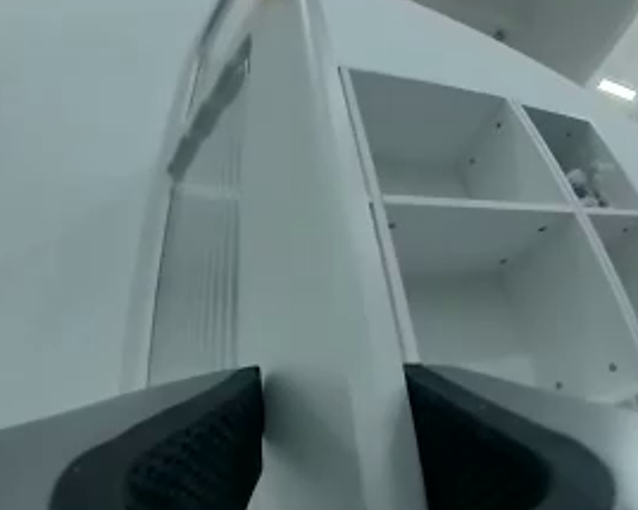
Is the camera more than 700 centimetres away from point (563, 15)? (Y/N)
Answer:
N.
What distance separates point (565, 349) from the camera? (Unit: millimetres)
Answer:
613 millimetres from the camera.
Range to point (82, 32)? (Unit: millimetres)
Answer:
I'd say 931 millimetres.
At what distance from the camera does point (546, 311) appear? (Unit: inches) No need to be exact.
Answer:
It's 26 inches away.
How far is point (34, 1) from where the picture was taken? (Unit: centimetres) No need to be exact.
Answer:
The camera is 98 centimetres from point (34, 1).
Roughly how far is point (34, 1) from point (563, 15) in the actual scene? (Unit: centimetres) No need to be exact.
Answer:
Roughly 652 centimetres.
